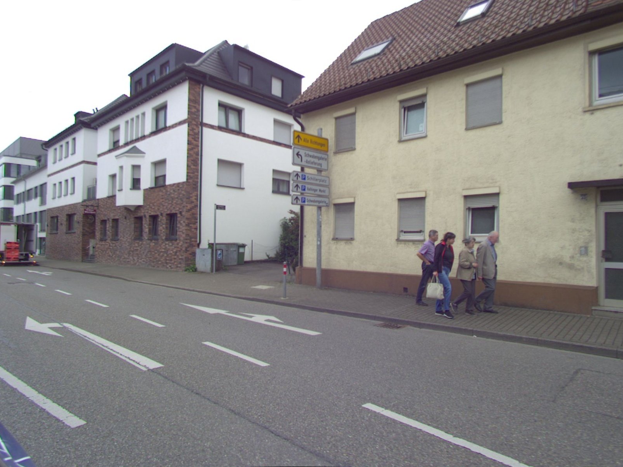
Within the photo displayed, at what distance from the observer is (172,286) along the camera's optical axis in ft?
44.9

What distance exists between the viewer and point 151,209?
20.6m

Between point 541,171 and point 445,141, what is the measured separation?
2.36m

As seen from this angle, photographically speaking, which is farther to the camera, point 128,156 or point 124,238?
point 124,238

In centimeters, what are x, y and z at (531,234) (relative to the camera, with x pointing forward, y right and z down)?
(875, 486, 3)

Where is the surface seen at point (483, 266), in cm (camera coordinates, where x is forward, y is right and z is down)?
(827, 360, 67)

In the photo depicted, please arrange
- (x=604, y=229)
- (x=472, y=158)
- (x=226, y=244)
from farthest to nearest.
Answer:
(x=226, y=244) > (x=472, y=158) > (x=604, y=229)

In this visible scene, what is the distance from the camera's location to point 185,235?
1819 centimetres

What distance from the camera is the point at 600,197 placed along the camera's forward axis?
8.10 m

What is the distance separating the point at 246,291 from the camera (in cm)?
1151

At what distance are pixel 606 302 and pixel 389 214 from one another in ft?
17.0

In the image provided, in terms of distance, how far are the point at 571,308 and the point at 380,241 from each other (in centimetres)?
472

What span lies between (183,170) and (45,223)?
29095 mm

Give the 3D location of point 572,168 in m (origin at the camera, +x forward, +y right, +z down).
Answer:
(8.30, 5.45, -1.32)

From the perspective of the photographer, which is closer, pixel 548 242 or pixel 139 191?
pixel 548 242

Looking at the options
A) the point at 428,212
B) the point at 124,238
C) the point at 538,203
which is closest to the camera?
the point at 538,203

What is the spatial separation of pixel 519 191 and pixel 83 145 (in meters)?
29.1

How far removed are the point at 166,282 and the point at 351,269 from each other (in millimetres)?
7098

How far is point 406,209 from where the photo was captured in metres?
10.8

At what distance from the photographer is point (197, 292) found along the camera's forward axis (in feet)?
38.4

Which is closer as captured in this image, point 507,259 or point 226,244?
point 507,259

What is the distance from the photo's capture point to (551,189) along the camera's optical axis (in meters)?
8.52

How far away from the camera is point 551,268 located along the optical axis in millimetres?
8503
